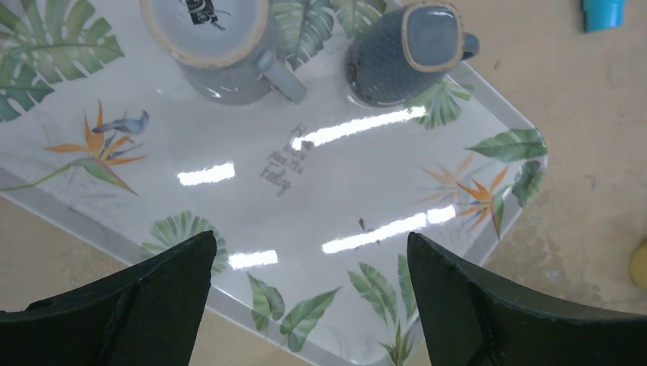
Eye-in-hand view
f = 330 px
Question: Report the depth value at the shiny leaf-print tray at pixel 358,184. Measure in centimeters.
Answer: 30.1 cm

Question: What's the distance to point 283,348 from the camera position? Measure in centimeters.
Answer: 30.5 cm

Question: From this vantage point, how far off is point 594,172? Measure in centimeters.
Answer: 34.6 cm

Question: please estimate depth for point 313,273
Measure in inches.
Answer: 12.2 in

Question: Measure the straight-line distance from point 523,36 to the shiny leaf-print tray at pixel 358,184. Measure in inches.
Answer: 8.3 in

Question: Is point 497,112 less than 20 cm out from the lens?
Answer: no

